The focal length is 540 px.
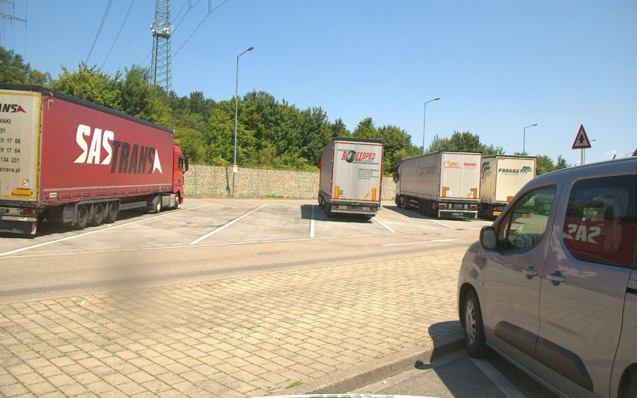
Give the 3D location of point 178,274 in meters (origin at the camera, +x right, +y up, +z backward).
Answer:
(-2.60, -1.34, -9.60)

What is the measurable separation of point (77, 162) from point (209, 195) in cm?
2992

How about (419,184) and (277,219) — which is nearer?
(277,219)

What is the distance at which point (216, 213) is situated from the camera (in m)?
27.6

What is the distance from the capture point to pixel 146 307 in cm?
631

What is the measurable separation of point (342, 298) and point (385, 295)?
29.3 inches

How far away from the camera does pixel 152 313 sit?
6.09 meters

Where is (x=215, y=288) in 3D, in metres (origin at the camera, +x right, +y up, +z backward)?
(-1.54, -1.25, -7.60)

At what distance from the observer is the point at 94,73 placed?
1710 inches

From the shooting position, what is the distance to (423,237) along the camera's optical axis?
63.6ft

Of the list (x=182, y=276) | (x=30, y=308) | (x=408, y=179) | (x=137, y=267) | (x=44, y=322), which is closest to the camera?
(x=44, y=322)

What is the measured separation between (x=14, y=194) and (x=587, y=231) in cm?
1501

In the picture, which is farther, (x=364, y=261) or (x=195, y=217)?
(x=195, y=217)

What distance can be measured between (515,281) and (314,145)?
5557 cm

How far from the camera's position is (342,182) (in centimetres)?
2666

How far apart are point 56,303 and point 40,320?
2.53 ft

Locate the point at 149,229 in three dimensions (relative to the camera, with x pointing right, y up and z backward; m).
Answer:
(-6.11, -1.13, -18.74)

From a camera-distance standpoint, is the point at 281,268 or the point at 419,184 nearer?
the point at 281,268

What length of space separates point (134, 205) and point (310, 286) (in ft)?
63.0

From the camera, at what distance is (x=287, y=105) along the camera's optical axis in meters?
61.6

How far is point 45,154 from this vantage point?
14.9m

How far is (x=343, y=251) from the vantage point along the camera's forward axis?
1407cm

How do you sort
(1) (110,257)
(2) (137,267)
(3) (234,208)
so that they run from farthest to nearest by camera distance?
(3) (234,208) > (1) (110,257) > (2) (137,267)
